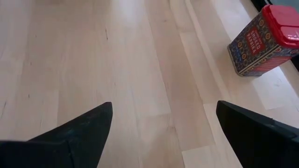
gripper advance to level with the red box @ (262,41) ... 11.0 cm
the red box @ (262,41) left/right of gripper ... Right
